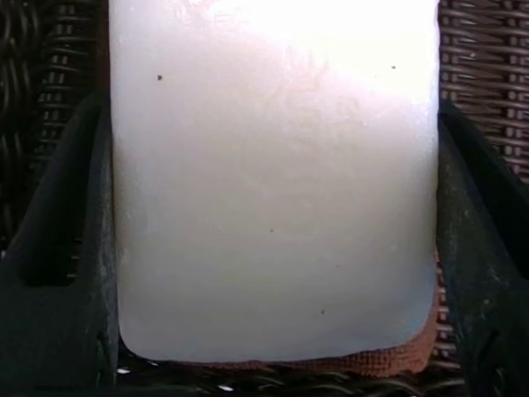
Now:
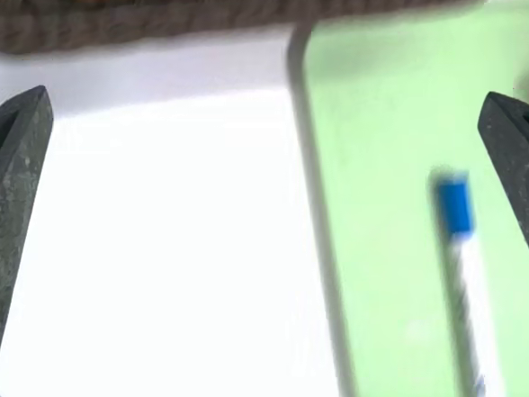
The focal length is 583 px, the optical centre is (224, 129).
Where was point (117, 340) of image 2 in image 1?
out of view
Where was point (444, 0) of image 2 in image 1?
out of view
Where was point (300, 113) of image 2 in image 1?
out of view
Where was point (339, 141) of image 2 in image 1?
out of view
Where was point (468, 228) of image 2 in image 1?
out of view
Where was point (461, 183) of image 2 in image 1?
out of view
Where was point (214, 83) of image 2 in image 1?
out of view
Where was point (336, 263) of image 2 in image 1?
out of view
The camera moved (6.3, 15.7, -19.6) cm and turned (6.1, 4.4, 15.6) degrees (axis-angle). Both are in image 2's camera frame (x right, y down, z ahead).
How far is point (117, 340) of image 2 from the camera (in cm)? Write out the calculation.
Match in image 1: out of view, so can't triangulate
Depth by eye: about 34.4 cm
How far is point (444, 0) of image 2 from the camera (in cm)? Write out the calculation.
Match in image 1: out of view, so can't triangulate
Depth by eye: about 29.3 cm
